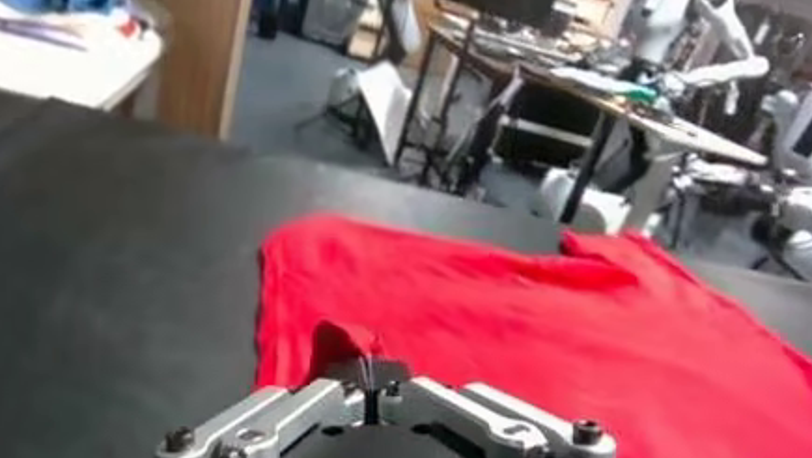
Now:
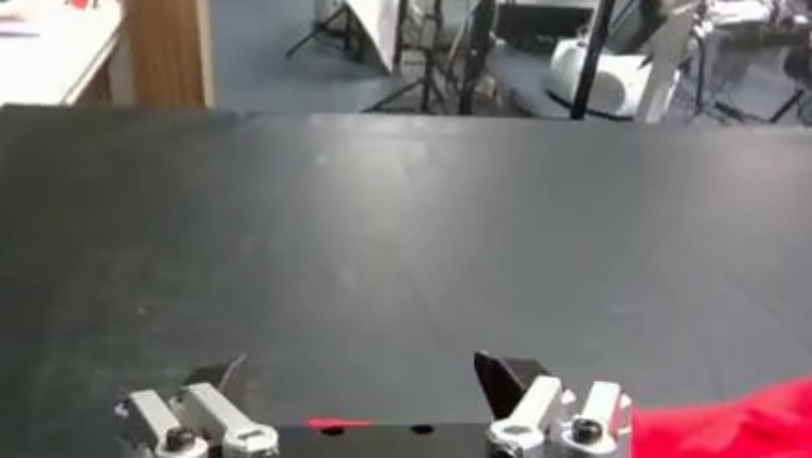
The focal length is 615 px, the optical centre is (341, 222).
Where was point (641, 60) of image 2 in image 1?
[622, 199]
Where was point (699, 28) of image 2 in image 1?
[678, 181]
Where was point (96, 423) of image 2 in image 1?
[93, 354]
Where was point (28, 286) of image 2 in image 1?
[50, 241]
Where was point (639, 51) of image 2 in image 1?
[622, 192]
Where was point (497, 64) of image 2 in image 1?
[490, 178]
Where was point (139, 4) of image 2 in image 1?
[175, 48]
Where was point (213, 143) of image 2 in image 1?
[228, 168]
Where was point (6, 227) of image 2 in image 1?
[37, 192]
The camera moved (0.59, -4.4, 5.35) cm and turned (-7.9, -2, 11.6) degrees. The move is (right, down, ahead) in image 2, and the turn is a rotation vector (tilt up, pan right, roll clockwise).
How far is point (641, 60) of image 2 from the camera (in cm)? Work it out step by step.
Same point in image 1: (622, 199)
Lens distortion: small
Without the rotation = (622, 199) rotated by (7.9, 2, -11.6) degrees = (635, 52)
Parallax in y = 52 - 60 = -8 px, too small to triangulate
Estimated depth ≈ 272.8 cm
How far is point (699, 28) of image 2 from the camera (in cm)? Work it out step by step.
Same point in image 1: (678, 181)
Lens distortion: small
Without the rotation = (678, 181) rotated by (7.9, 2, -11.6) degrees = (691, 20)
Parallax in x = 691 - 699 = -8 px, too small to triangulate
Estimated depth ≈ 196.1 cm
